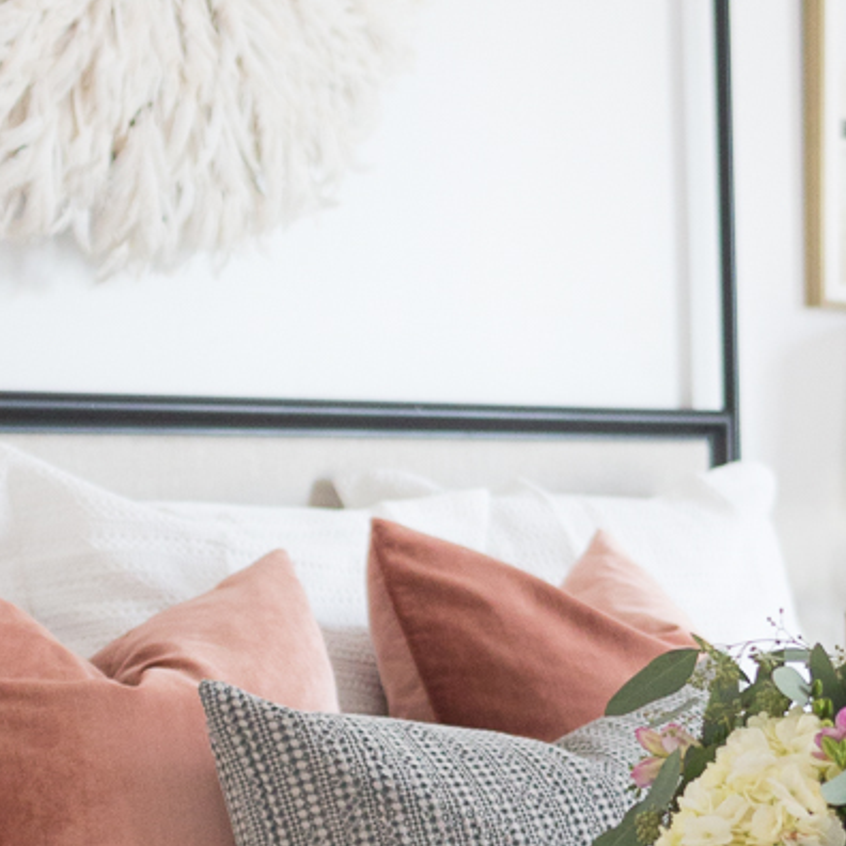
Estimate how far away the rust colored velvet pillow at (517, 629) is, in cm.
195.8
